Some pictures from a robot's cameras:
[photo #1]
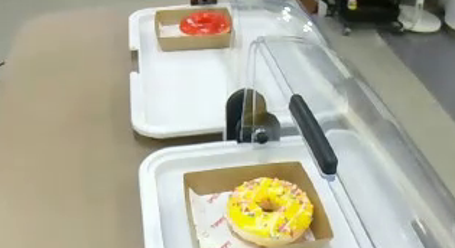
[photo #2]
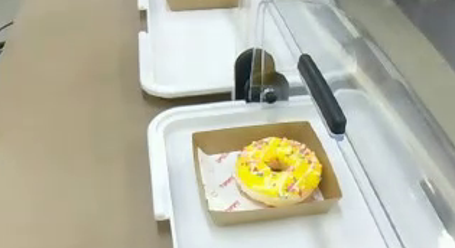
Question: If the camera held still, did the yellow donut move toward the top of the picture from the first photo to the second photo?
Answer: Yes

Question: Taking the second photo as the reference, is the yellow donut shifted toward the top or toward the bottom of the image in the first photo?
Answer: Toward the bottom

